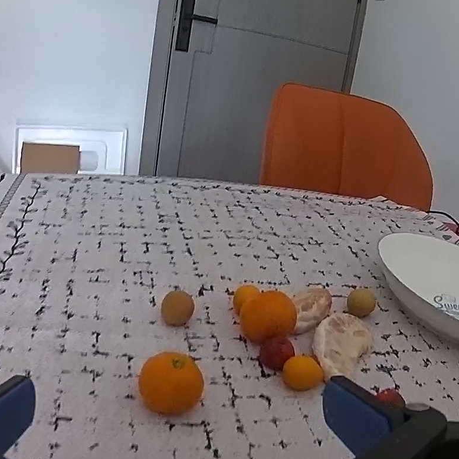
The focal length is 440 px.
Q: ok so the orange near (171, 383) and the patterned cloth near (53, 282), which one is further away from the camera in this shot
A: The patterned cloth.
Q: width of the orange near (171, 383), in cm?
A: 3.8cm.
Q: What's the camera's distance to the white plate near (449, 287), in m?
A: 0.438m.
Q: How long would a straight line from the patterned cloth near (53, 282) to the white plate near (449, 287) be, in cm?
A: 42.3cm.
